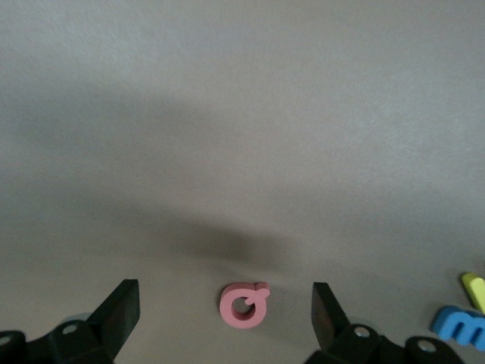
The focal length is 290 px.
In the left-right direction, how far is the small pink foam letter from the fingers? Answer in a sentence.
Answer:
It comes to 1.7 centimeters to the right.
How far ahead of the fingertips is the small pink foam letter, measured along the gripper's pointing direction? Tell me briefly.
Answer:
Around 3.8 centimeters to go.
